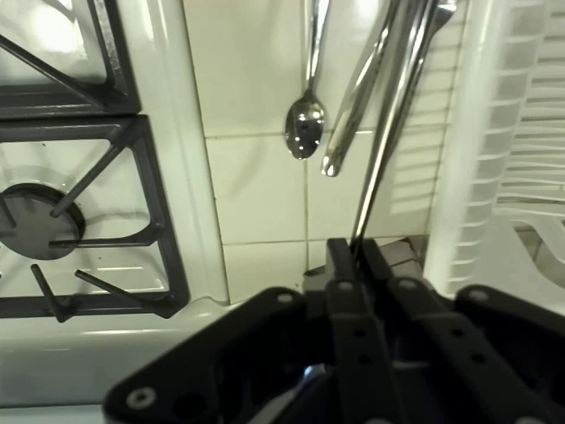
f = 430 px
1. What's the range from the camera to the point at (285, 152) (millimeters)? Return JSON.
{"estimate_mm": 361}
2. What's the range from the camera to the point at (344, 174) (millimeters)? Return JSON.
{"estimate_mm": 373}
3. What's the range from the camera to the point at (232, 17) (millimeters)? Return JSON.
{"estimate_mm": 297}
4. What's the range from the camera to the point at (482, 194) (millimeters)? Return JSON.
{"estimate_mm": 250}
